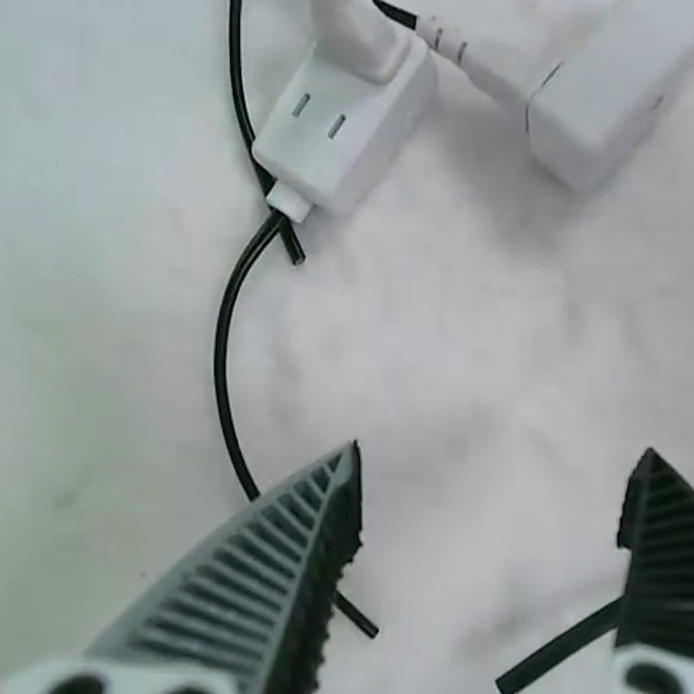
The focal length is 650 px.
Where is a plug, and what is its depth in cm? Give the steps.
Position in the image: (347, 112)
Edge pixels: (284, 91), (404, 141)
Apparent size = √((404 − 284)² + (141 − 91)²) = 130 px
Actual size ≈ 3.4 cm
Distance from the camera = focal length × actual size ÷ apparent size = 650 × 3.4 ÷ 130 = 17.0 cm
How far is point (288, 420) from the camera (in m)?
0.181
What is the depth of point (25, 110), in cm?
20.9
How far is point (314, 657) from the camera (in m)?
0.093
